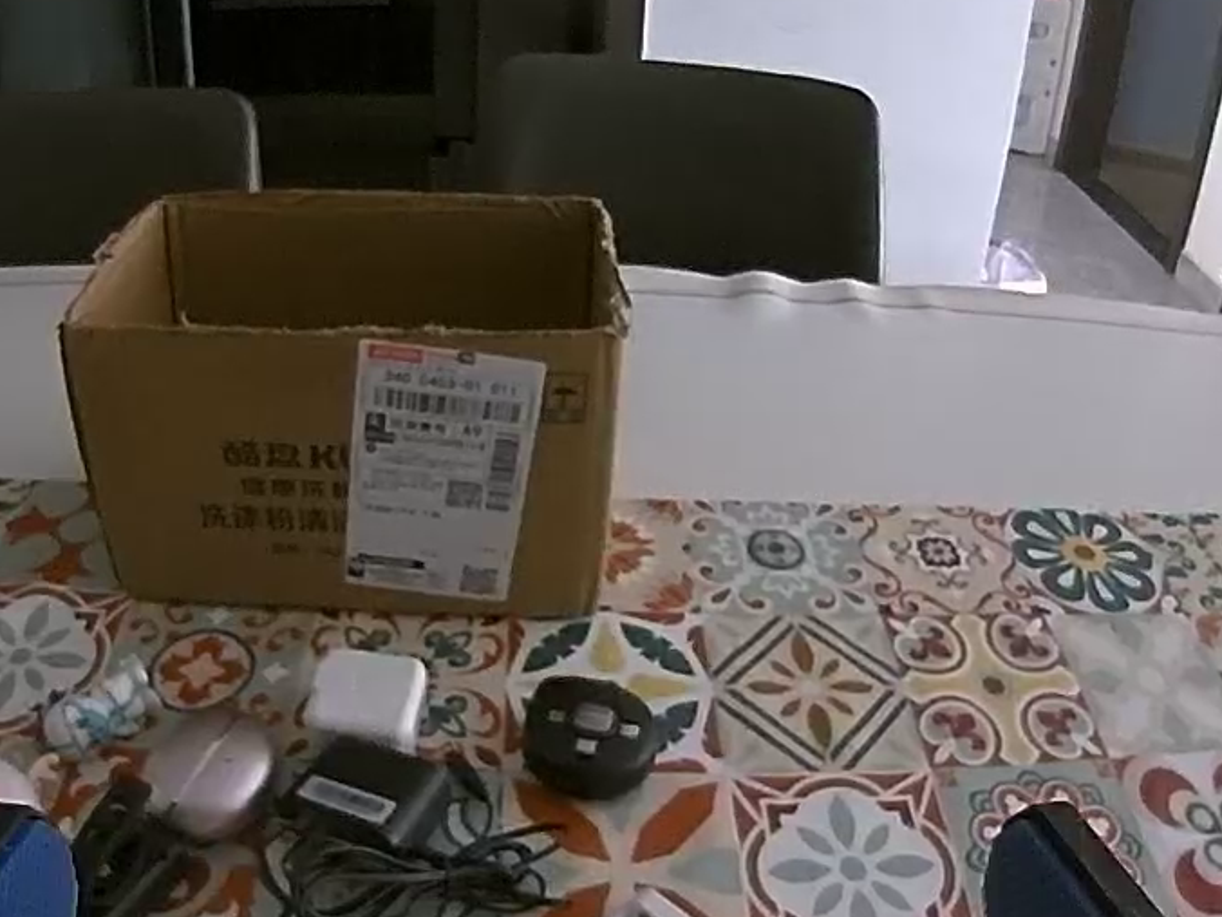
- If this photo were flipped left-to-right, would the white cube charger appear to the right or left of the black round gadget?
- right
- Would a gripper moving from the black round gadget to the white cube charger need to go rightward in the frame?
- no
